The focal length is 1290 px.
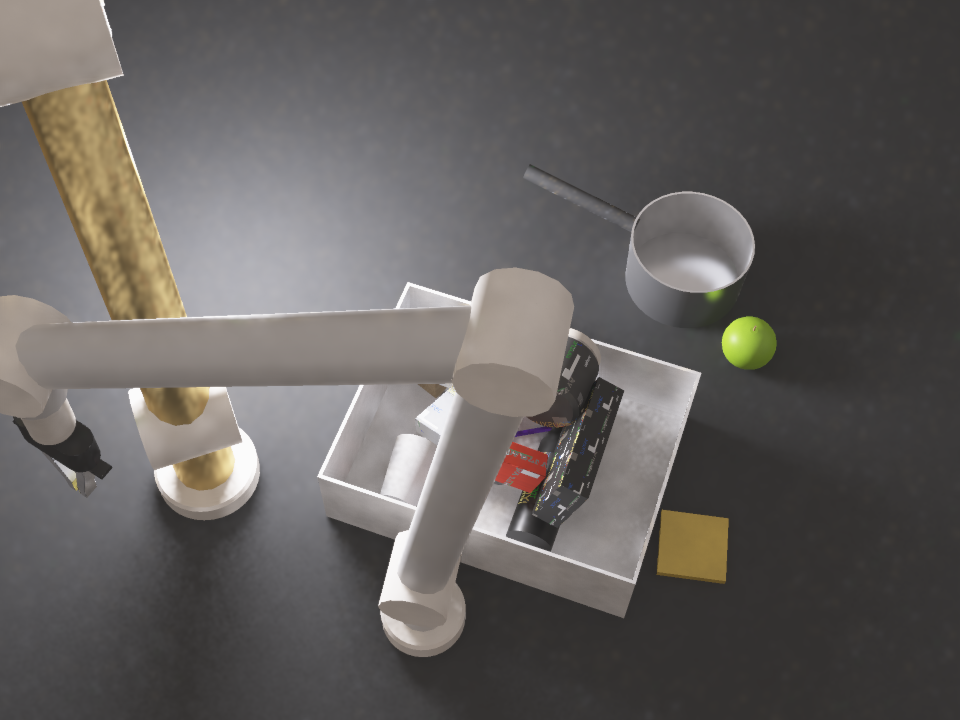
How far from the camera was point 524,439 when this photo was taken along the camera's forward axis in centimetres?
171.4

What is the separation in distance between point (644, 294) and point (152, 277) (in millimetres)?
735

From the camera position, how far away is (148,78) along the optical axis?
2027 millimetres

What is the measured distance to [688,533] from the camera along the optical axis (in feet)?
5.386

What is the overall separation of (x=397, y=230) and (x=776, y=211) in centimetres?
56.3

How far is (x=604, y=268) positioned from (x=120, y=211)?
816 millimetres

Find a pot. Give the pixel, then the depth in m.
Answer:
(675, 251), 1.868 m

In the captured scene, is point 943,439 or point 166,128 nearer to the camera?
point 943,439

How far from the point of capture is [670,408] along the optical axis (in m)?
1.726

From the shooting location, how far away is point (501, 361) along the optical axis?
93.2 centimetres

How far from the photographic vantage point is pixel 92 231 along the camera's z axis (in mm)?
1242

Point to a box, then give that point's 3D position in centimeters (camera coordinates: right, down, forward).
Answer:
(578, 455), at (11.7, 11.4, 153.1)

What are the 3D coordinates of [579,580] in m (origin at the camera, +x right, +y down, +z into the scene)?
(0.119, 0.264, 1.541)

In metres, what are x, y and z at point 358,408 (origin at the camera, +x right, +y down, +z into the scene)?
(-0.154, 0.061, 1.630)

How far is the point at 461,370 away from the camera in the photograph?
3.117 ft

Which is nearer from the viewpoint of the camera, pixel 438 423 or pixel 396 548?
pixel 396 548

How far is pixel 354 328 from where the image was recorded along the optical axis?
101.4 cm

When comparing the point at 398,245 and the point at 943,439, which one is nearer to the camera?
the point at 943,439

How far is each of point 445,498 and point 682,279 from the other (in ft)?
2.514
